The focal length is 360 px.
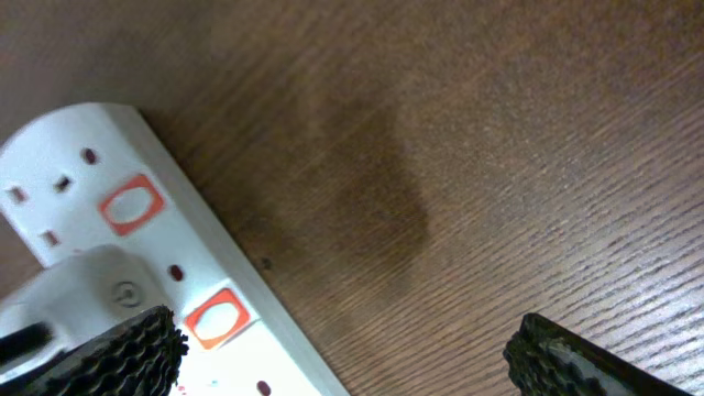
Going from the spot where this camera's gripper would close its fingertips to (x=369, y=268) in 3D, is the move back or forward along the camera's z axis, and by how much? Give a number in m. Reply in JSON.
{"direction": "forward", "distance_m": 0.049}

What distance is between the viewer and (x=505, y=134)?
4.91 inches

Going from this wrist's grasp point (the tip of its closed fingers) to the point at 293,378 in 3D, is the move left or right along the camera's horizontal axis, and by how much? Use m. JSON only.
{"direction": "left", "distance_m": 0.021}

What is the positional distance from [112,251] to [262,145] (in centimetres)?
6.5

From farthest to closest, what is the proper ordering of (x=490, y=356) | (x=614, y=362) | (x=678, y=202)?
(x=490, y=356)
(x=678, y=202)
(x=614, y=362)

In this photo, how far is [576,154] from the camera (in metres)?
0.121

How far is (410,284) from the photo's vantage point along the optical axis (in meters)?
0.141

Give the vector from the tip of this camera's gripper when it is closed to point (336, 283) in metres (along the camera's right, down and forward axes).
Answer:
(-0.005, 0.001, 0.053)

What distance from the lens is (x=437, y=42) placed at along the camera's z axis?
0.412 ft

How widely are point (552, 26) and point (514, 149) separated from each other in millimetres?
41

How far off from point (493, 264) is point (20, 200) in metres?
0.190

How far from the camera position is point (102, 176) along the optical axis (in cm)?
13.5

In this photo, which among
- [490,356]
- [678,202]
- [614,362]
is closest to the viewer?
[614,362]

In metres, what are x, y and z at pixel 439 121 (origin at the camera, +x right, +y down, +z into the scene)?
(0.033, -0.027, 0.129)

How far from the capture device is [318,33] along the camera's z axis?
0.134 m

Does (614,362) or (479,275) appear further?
(479,275)

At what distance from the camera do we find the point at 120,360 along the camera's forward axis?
7.3 cm

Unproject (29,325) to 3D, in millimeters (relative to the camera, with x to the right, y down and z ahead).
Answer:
(-94, 38, 104)

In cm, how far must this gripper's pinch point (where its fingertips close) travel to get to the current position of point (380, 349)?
6.2

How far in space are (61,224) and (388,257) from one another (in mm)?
132

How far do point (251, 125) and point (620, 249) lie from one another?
143mm

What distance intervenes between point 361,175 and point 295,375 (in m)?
0.080

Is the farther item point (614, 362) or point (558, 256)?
point (558, 256)

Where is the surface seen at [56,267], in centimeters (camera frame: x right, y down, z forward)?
(-9.4, 2.3, 11.4)

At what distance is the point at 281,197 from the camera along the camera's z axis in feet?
0.483

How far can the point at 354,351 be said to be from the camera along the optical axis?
15.1 cm
